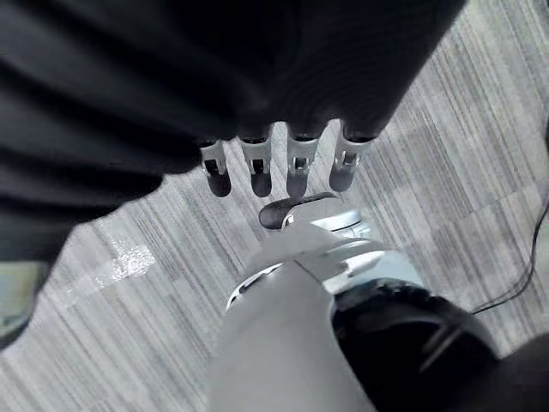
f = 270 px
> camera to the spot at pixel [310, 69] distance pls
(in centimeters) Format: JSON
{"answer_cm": 7.9}
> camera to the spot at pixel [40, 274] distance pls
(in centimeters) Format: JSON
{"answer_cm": 11.9}
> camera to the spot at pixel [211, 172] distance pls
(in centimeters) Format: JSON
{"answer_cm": 18.8}
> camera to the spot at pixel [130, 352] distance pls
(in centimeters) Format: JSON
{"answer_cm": 87.2}
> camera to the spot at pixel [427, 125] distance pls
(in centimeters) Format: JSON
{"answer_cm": 61.1}
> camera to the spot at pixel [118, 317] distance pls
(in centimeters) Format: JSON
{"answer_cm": 83.0}
